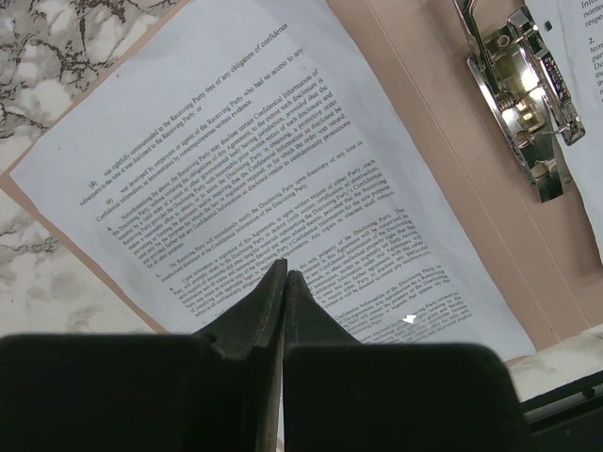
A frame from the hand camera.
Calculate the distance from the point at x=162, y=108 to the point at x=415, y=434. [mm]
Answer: About 211 mm
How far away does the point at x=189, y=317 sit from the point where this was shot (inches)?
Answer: About 10.3 in
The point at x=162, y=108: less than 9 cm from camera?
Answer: No
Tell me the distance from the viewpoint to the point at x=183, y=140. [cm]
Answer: About 21.0 cm
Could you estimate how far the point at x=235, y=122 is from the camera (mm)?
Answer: About 205 mm
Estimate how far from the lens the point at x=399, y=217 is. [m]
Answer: About 0.221 m
